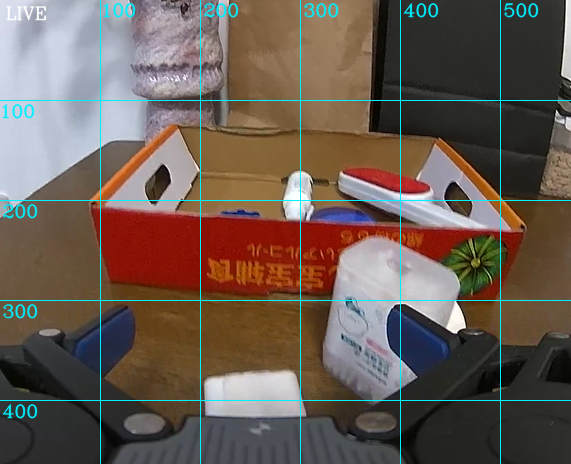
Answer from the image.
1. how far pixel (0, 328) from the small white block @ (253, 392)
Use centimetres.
20.5 cm
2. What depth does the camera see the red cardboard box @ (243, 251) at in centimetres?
27.6 cm
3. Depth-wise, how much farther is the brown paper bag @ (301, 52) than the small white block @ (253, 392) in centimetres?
30.3 cm
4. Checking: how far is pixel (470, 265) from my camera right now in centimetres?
27.8 cm
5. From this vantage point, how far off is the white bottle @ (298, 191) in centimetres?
40.0 cm
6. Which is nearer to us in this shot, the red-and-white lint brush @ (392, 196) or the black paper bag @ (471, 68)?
The red-and-white lint brush
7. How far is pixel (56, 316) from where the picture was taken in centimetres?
26.0 cm
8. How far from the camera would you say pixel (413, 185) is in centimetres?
38.3 cm
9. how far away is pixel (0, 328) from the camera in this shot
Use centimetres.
23.8 cm
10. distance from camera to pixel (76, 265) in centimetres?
31.7 cm
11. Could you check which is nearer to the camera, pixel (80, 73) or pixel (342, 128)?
Pixel (342, 128)
